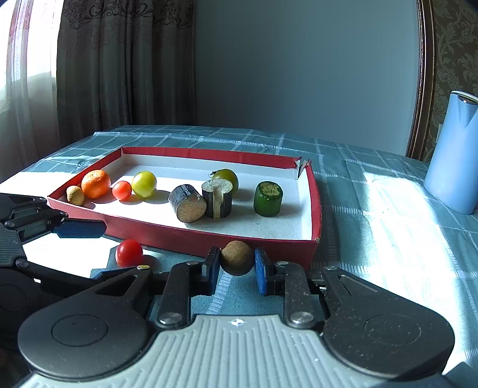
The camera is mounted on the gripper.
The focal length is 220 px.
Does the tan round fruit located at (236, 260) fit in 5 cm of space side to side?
Yes
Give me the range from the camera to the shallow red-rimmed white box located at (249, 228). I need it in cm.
23.6
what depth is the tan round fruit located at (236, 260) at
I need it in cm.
13.3
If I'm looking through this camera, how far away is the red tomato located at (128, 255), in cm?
17.0
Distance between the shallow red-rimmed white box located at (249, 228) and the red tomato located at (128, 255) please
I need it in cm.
12.5
